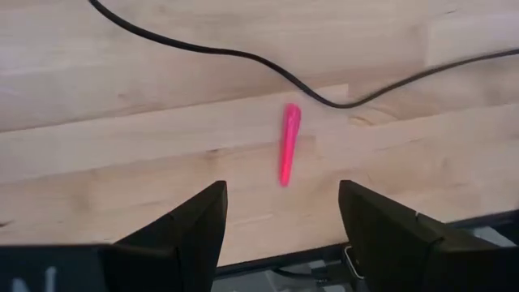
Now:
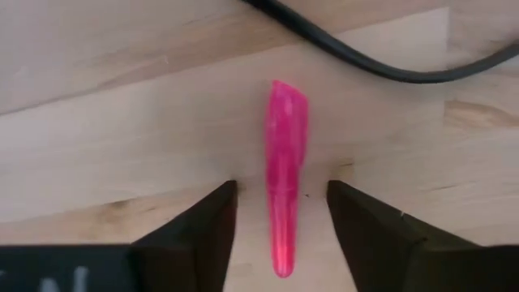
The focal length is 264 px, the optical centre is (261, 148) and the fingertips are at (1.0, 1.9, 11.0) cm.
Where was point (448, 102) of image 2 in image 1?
[349, 116]
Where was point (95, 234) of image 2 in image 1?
[200, 165]
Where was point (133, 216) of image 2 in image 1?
[221, 156]
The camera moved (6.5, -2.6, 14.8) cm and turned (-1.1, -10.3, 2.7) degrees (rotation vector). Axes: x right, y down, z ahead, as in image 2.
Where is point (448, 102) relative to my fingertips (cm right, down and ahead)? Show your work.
In image 1: (349, 116)
Lens distortion: small
Without the rotation = (349, 116) rotated by (1.1, 10.3, -2.7) degrees = (404, 102)
Parallax in x = 404 - 448 = -44 px
Pixels from centre = 404 - 261 = 143 px
Depth = (focal length * move right - pixels from centre * move ahead) / parallax = (264 * 6.5 - 143 * 14.8) / (-44) = (1716 - 2116.4) / (-44) = -400.4 / (-44) = 9.1 cm
Right of the camera = (x - centre x) * depth / focal length = (448 - 261) * 9.1 / 264 = 6.4 cm
Down from the camera = (y - centre y) * depth / focal length = (102 - 148) * 9.1 / 264 = -1.6 cm
From the fingertips = (right, down, depth) - fingertips = (6.4, -1.6, 9.1) - (1.0, 1.9, 11.0) = (5.4, -3.5, -1.9) cm
Is that point where the fingertips would close? no
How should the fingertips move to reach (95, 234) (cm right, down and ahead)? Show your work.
In image 1: (200, 165)
Lens distortion: small
Without the rotation = (200, 165) rotated by (1.1, 10.3, -2.7) degrees = (249, 161)
Parallax in x = 249 - 95 = 154 px
Pixels from centre = 249 - 261 = -12 px
Depth = (focal length * move right - pixels from centre * move ahead) / parallax = (264 * 6.5 - (-12) * 14.8) / 154 = (1716 - (-177.6)) / 154 = 1893.6 / 154 = 12.3 cm
Right of the camera ≈ -7.9 cm
Down from the camera ≈ 4.0 cm
From the fingertips = (right, down, depth) - fingertips = (-7.9, 4.0, 12.3) - (1.0, 1.9, 11.0) = (-8.9, 2.1, 1.3) cm
Is that point where the fingertips would close? no
